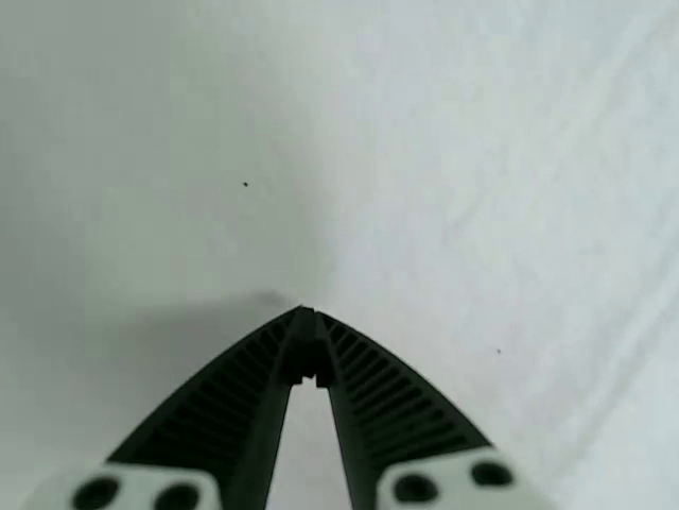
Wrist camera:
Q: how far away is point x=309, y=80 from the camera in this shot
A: It's about 114 mm away.
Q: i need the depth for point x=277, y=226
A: Point x=277, y=226 sits about 126 mm away.
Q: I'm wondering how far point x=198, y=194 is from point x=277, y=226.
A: Roughly 22 mm.
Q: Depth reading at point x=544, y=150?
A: 113 mm from the camera.
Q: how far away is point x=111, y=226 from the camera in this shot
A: I'd say 130 mm.
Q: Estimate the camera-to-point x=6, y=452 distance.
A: About 156 mm.
